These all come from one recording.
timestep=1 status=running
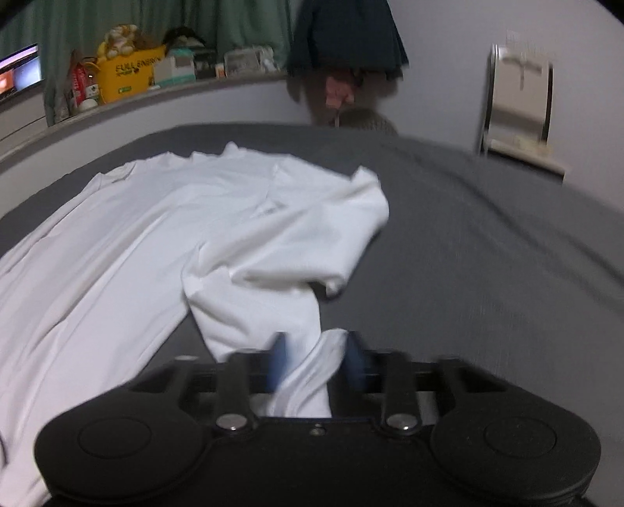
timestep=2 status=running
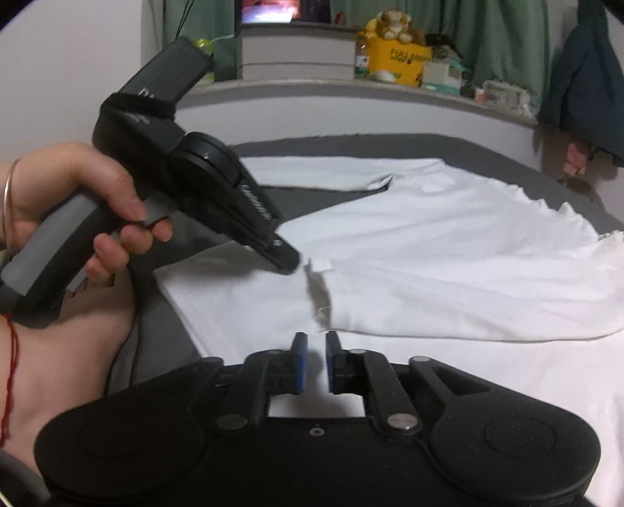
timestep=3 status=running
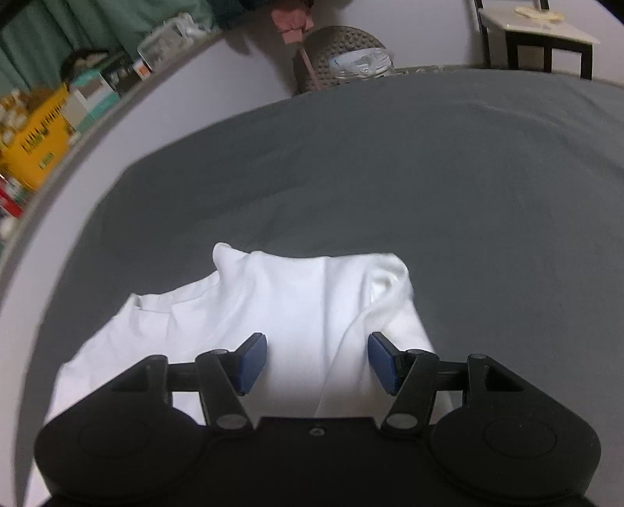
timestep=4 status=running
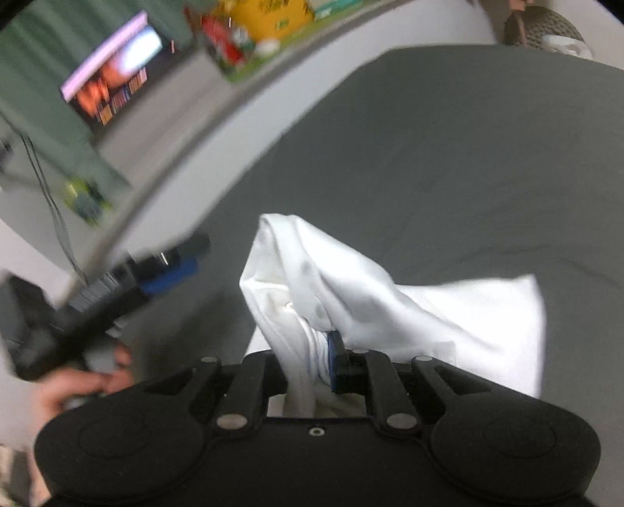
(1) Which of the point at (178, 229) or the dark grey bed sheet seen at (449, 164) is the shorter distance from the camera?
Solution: the dark grey bed sheet seen at (449, 164)
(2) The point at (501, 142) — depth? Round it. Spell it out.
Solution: thirty centimetres
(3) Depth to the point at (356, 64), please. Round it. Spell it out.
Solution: sixty-four centimetres
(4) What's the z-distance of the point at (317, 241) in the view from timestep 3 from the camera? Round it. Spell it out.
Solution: twenty-three centimetres
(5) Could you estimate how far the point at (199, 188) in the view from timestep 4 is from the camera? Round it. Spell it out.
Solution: fifty-six centimetres
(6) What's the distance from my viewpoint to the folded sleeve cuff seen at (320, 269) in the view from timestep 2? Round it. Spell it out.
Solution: twenty-one centimetres
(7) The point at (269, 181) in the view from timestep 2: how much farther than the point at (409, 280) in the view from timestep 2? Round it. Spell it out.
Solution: seventeen centimetres
